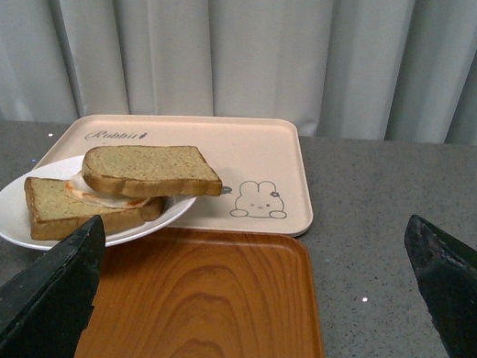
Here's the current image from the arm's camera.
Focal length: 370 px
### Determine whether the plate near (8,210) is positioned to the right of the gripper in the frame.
No

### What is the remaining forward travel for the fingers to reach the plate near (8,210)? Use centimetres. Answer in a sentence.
Along where the gripper points, the separation between its tips and the plate near (8,210) is 22.8 centimetres.

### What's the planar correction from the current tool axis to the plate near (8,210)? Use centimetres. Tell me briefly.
You'd move 23.7 centimetres to the left and 19.3 centimetres down.

